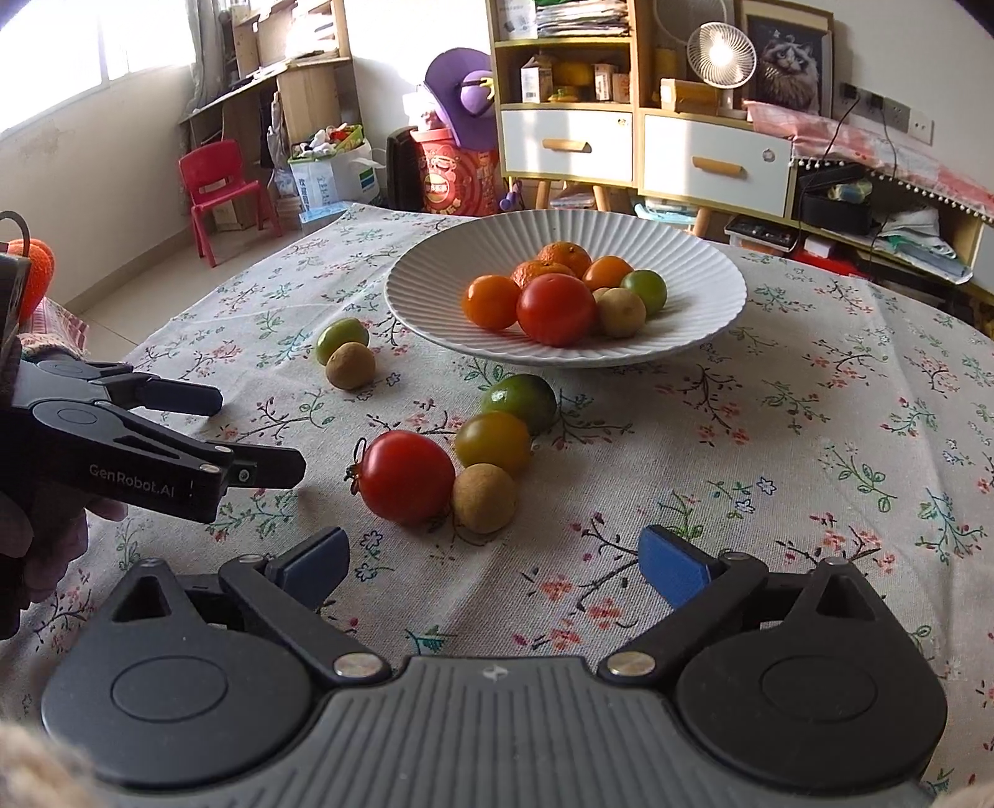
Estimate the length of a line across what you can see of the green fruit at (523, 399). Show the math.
True size ≈ 3.1 cm
Edge pixels: (493, 385), (556, 415)
Size in pixels = √((556 - 493)² + (415 - 385)²) = 70 px
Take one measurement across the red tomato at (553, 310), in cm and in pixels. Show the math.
True size ≈ 3.8 cm
Edge pixels: (517, 310), (596, 310)
Size in pixels = 596 - 517 = 79 px
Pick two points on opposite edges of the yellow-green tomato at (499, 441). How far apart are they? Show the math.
True size ≈ 3.1 cm
Edge pixels: (456, 435), (531, 447)
Size in pixels = √((531 - 456)² + (447 - 435)²) = 76 px
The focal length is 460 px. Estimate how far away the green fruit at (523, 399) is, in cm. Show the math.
Distance = focal length × true size / size in pixels = 460 × 3.1 / 70 = 20.4 cm
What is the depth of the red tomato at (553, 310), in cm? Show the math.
Distance = focal length × true size / size in pixels = 460 × 3.8 / 79 = 22.1 cm
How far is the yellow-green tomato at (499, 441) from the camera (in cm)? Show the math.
Distance = focal length × true size / size in pixels = 460 × 3.1 / 76 = 18.8 cm
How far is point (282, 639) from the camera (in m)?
0.059
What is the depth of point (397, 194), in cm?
131.9
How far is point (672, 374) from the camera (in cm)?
22.8
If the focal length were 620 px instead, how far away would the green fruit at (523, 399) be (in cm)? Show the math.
Distance = focal length × true size / size in pixels = 620 × 3.1 / 70 = 27.5 cm
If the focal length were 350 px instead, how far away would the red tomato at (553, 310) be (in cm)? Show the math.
Distance = focal length × true size / size in pixels = 350 × 3.8 / 79 = 16.8 cm
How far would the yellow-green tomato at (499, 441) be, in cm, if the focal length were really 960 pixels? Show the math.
Distance = focal length × true size / size in pixels = 960 × 3.1 / 76 = 39.2 cm
